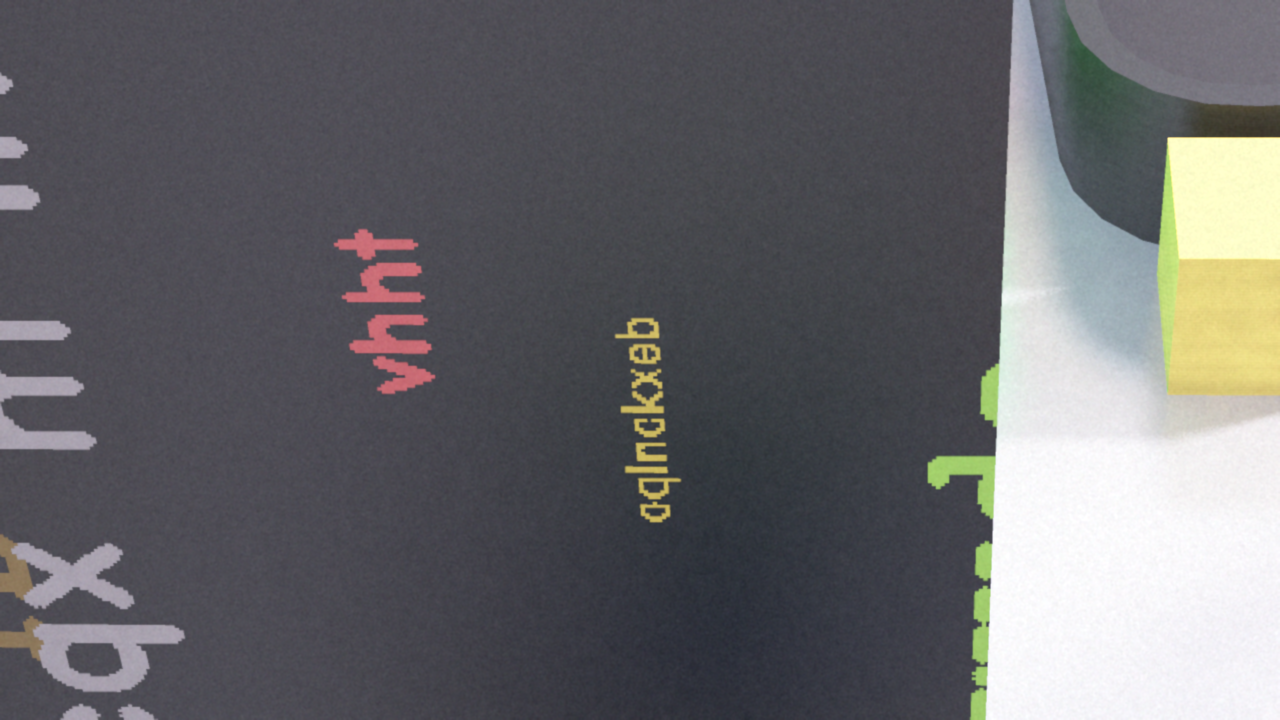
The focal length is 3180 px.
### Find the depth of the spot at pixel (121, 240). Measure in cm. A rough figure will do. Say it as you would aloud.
twenty-two centimetres

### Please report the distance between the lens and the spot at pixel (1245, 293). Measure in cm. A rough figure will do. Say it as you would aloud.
forty-seven centimetres

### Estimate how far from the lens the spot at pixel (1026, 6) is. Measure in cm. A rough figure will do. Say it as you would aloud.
fifty-six centimetres

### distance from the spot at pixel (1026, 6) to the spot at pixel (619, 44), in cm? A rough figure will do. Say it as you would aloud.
thirty-six centimetres

